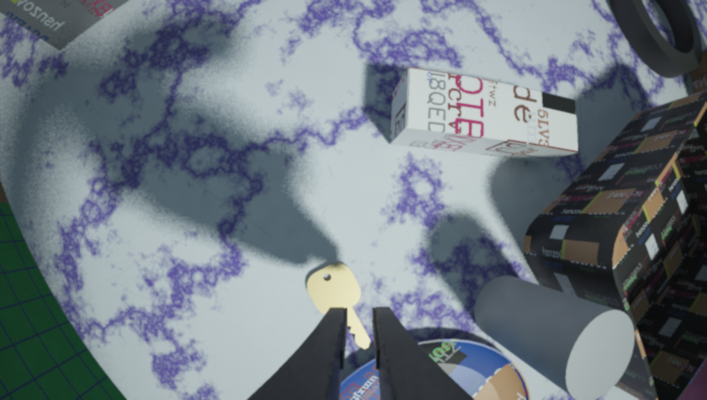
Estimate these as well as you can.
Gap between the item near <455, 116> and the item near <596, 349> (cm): 6.4
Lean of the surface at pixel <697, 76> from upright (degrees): 0
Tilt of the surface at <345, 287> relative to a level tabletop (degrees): 0
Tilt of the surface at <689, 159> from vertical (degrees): 0
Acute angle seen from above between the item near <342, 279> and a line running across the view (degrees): 63
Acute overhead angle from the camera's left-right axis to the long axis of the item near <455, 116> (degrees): 4
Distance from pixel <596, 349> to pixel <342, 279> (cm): 11.7
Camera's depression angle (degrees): 85
